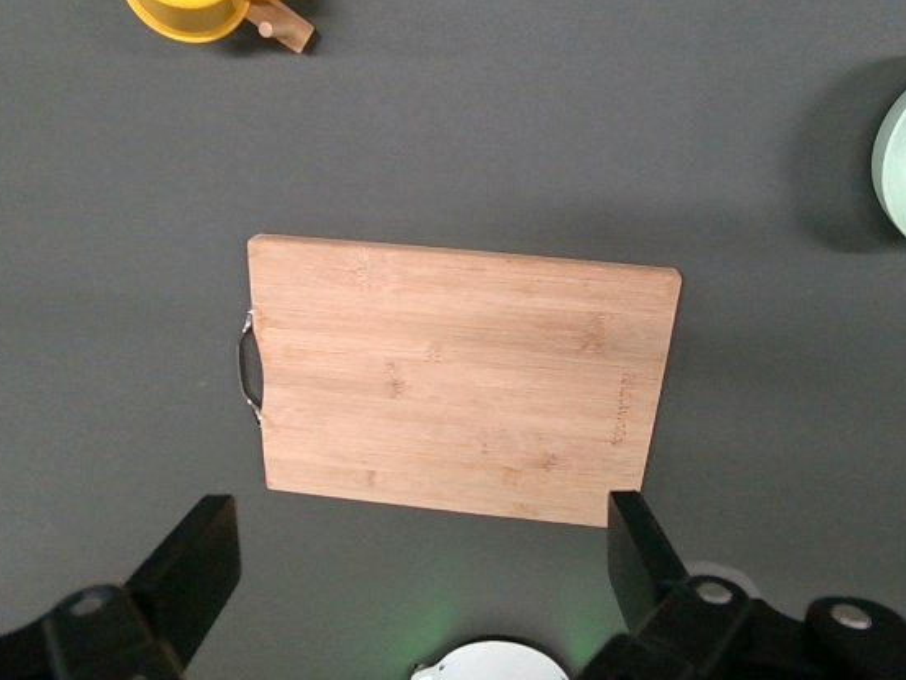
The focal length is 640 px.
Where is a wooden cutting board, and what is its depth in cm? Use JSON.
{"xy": [454, 380], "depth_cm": 51.3}
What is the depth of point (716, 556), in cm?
56.8
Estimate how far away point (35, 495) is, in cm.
61.9
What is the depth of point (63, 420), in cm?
58.2
